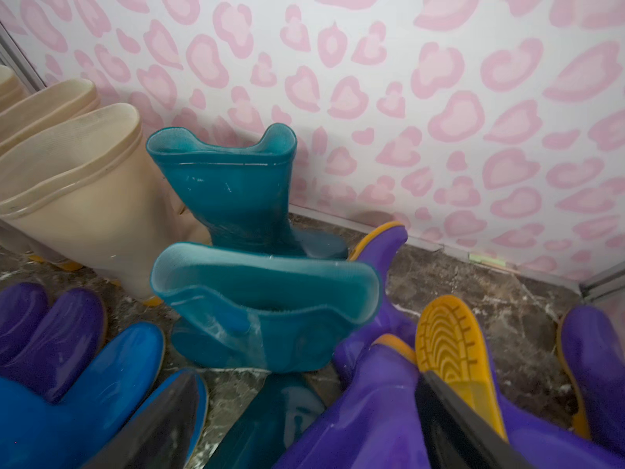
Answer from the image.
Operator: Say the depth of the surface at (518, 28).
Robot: approximately 0.299 m
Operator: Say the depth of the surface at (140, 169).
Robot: approximately 0.290 m
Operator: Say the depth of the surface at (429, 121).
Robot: approximately 0.398 m
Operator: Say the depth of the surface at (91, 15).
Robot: approximately 0.398 m
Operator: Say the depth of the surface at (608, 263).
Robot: approximately 0.513 m
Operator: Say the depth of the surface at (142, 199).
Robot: approximately 0.305 m
